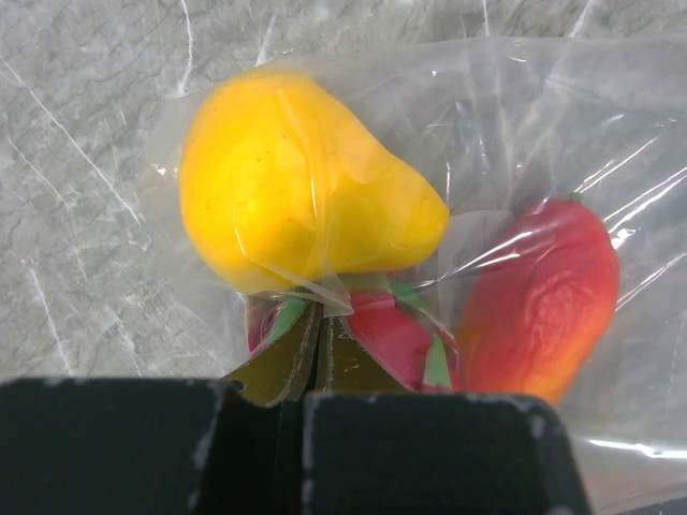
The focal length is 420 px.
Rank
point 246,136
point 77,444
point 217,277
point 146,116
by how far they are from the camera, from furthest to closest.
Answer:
point 217,277, point 146,116, point 246,136, point 77,444

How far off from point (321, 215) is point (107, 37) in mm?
134

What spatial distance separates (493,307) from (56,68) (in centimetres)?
21.5

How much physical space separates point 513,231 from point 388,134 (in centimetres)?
7.2

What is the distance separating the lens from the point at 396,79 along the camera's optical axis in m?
0.185

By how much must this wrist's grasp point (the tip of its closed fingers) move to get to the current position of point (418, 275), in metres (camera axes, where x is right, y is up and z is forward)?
(0.043, 0.010, 0.055)

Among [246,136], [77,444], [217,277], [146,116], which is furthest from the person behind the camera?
[217,277]

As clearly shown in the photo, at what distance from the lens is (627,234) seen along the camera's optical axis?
21.1cm

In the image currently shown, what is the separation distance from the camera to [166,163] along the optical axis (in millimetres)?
192

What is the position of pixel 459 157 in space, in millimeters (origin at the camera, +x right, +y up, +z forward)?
(55, 48, 196)

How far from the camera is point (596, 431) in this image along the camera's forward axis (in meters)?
0.246

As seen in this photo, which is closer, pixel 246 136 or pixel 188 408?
pixel 188 408

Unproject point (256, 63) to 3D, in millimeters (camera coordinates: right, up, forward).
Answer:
(-37, 85, 181)

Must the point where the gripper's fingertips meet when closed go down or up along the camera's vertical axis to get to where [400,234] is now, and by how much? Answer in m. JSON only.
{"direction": "up", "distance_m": 0.026}

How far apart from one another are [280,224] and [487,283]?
110mm

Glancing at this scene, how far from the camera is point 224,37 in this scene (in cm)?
17.7

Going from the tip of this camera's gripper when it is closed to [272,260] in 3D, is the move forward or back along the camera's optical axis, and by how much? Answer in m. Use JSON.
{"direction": "back", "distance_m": 0.024}

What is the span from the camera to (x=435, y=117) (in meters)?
0.190

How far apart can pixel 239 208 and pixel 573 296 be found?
13.3 cm

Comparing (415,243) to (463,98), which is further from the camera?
(463,98)

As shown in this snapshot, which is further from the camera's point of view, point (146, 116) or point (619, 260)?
point (619, 260)

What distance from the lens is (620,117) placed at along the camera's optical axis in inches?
7.62

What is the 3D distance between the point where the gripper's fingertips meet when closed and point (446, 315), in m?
0.078

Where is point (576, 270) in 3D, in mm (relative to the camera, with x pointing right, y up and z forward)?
(95, -4, 168)

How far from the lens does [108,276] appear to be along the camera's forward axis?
0.677ft

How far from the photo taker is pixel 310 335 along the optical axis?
0.108 metres

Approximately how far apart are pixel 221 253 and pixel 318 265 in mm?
30
